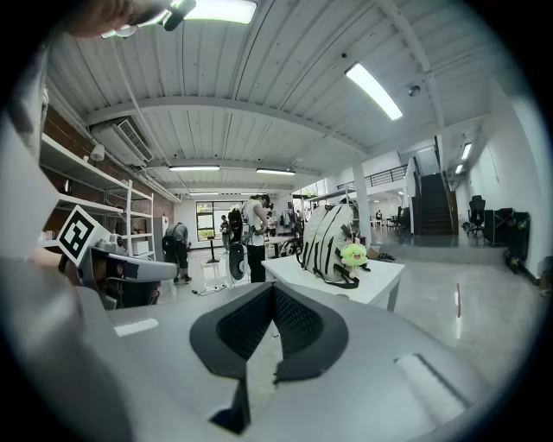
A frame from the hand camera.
Find the distance between the spot at (347,146) and the camera. Round it. Reply in plain English. Depth: 2.6 m.
Find the distance between the spot at (350,193) and the camera. Round it. Reply in plain English. Depth: 3.5 m.
Find the distance between the spot at (182,219) and the camera. Round it. Reply in plain English. Depth: 4.6 m.
Find the distance between the spot at (228,192) and the camera. Round it. Reply in plain English. Depth: 4.9 m.
Find the distance between the spot at (340,114) and the camera. Round it. Reply in plain English. Depth: 1.8 m.
